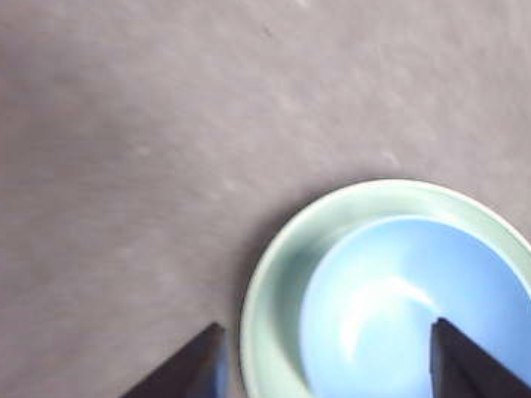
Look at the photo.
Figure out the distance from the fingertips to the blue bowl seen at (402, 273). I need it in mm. 310 mm.
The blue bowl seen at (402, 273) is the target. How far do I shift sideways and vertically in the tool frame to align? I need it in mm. 43 mm to the right, then 136 mm down.
